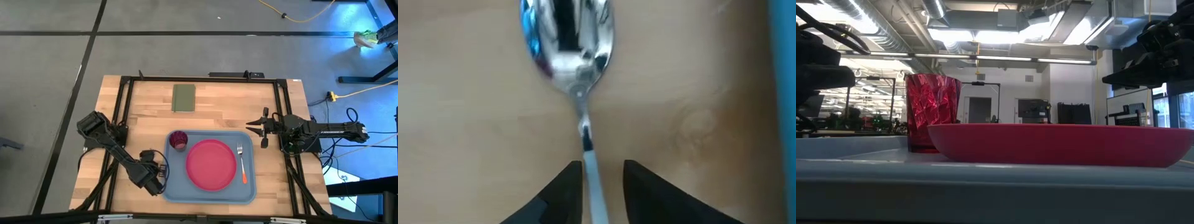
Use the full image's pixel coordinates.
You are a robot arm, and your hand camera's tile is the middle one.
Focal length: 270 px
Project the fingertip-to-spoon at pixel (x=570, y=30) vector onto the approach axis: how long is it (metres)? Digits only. 0.022
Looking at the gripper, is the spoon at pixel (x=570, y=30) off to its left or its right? left
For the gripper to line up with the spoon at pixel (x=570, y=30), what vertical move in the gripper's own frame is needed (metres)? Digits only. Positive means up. 0.054
